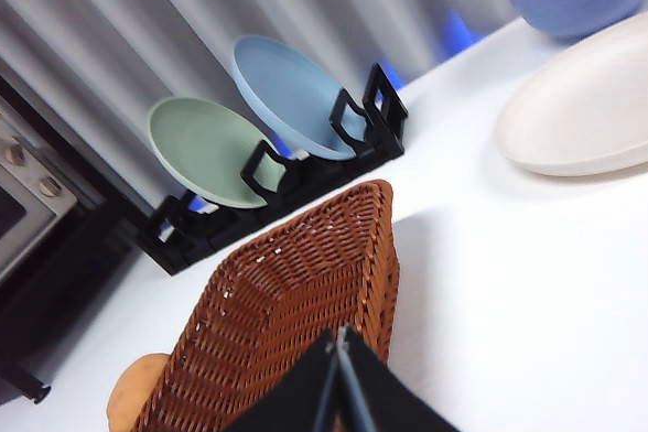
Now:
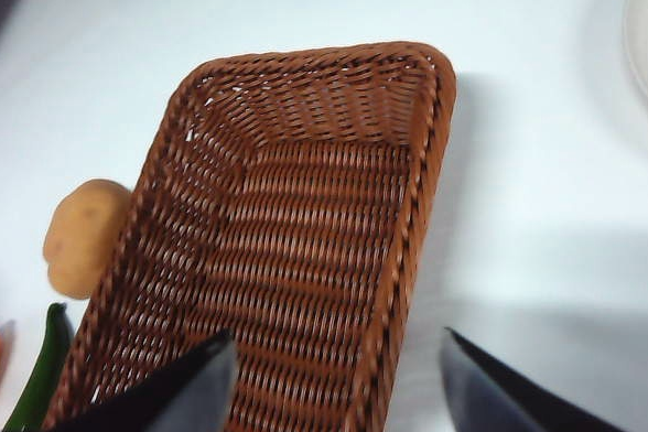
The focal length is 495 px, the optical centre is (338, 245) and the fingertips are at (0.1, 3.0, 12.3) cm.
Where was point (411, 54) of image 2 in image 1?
[362, 185]
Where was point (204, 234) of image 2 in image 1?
[237, 359]
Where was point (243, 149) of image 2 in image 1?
[266, 303]
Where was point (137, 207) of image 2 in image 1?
[185, 339]
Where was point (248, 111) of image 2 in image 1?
[267, 274]
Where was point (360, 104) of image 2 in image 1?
[341, 235]
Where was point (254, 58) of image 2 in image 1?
[267, 234]
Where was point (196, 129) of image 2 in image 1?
[231, 290]
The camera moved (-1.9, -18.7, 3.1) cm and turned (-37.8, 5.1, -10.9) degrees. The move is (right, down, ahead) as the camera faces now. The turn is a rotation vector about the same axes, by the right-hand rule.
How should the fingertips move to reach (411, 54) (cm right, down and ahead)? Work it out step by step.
Match in image 1: (362, 185)
Lens distortion: small
With the camera's turn undone = (362, 185) rotated by (37.8, -5.1, 10.9) degrees = (373, -237)
Shift in y = -237 − 54 = -291 px
Pixels from centre = -237 − 245 = -482 px
Depth = (focal length × move down − pixels from centre × move ahead) ÷ shift = (495 × (-18.7) − (-482) × 3.1) ÷ (-291) = (-9256.5 − (-1494.2)) ÷ (-291) = -7762.3 ÷ (-291) = 26.7 cm
Right of the camera = (x − centre x) × depth ÷ focal length = (411 − 338) × 26.7 ÷ 495 = 3.9 cm
Down from the camera = (y − centre y) × depth ÷ focal length = (54 − 245) × 26.7 ÷ 495 = -10.3 cm
From the fingertips = (right, down, depth) − fingertips = (3.9, -10.3, 26.7) − (0.1, 3.0, 12.3) = (3.8, -13.3, 14.4) cm
Would the fingertips close on that exact spot? no
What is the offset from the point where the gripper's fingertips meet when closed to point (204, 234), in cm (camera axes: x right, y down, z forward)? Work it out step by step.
Match in image 1: (237, 359)
Lens distortion: small
With the camera's turn undone = (237, 359) rotated by (37.8, -5.1, 10.9) degrees = (190, -14)
Shift in y = -14 − 234 = -248 px
Pixels from centre = -14 − 245 = -259 px
Depth = (focal length × move down − pixels from centre × move ahead) ÷ shift = (495 × (-18.7) − (-259) × 3.1) ÷ (-248) = (-9256.5 − (-802.9)) ÷ (-248) = -8453.6 ÷ (-248) = 34.1 cm
Right of the camera = (x − centre x) × depth ÷ focal length = (204 − 338) × 34.1 ÷ 495 = -9.2 cm
Down from the camera = (y − centre y) × depth ÷ focal length = (234 − 245) × 34.1 ÷ 495 = -0.8 cm
From the fingertips = (right, down, depth) − fingertips = (-9.2, -0.8, 34.1) − (0.1, 3.0, 12.3) = (-9.3, -3.8, 21.8) cm
Would the fingertips close on that exact spot? no
